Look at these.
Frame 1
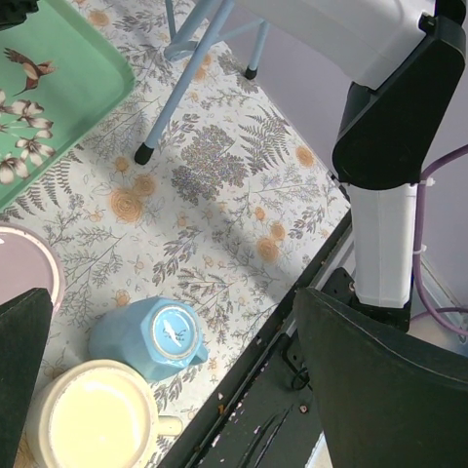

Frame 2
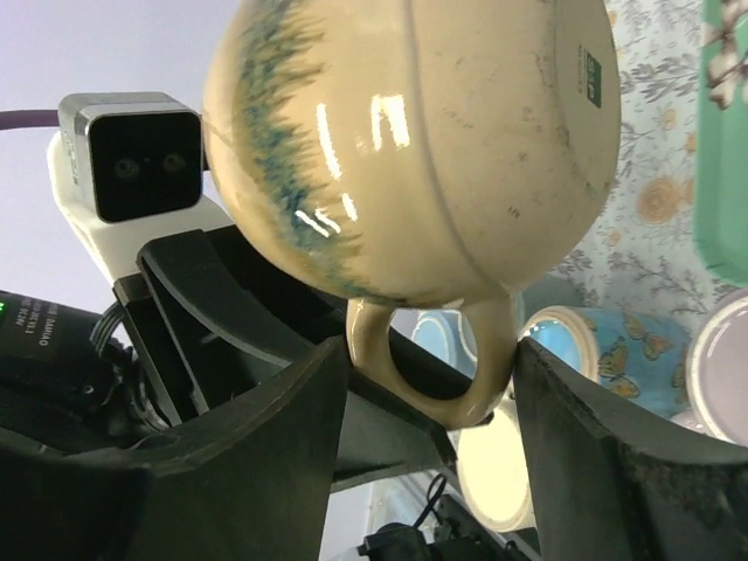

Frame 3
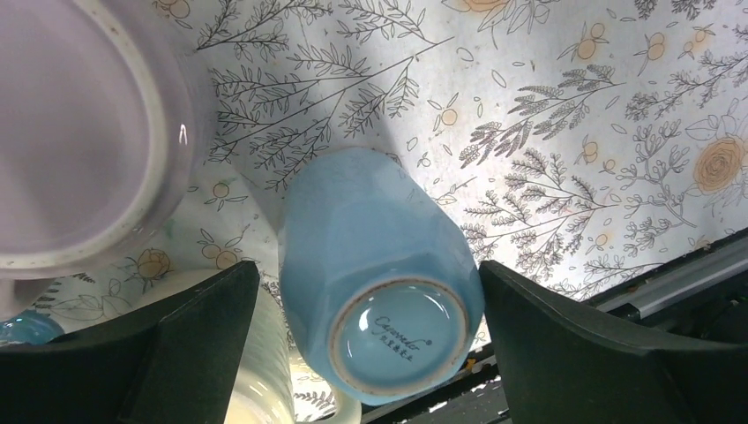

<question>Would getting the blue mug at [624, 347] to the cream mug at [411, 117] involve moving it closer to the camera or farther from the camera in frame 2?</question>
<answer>closer</answer>
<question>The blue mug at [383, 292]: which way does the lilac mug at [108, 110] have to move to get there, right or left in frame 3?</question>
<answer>right</answer>
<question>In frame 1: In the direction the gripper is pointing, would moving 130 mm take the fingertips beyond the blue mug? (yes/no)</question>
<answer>Yes</answer>
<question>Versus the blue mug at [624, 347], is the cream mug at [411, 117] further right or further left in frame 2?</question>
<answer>left</answer>
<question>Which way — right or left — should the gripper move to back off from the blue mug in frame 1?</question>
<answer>right</answer>
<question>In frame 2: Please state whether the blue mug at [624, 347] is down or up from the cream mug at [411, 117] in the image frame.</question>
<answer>down</answer>
